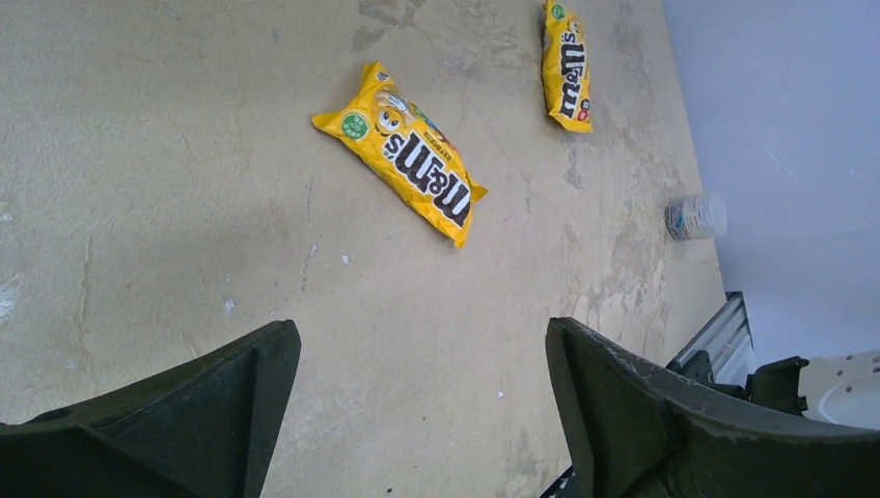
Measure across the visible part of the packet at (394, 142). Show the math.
True span: about 11.2 cm
Edges: (353, 100), (470, 218)
Apparent span = sqrt((470 - 353)^2 + (218 - 100)^2) = 166 px
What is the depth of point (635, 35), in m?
0.585
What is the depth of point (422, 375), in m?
0.300
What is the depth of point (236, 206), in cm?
23.3
